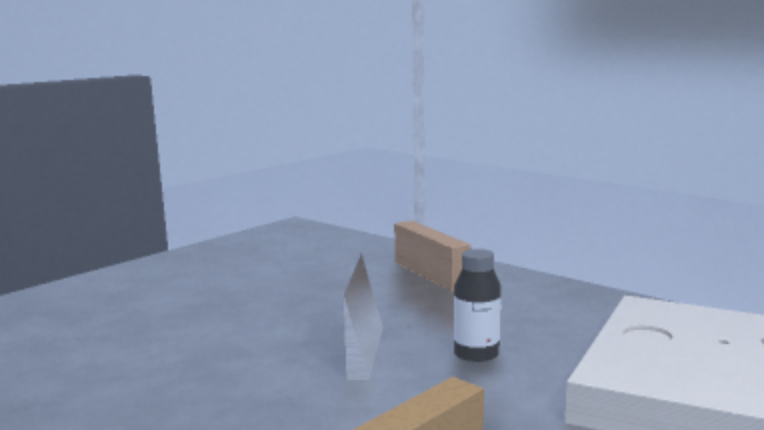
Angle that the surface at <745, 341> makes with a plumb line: 90°
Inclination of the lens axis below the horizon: 15°
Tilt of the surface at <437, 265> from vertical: 0°
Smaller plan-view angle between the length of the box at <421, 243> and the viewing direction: 30°
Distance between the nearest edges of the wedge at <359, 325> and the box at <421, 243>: 132 mm
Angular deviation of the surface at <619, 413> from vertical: 0°
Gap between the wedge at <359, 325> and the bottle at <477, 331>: 75 mm
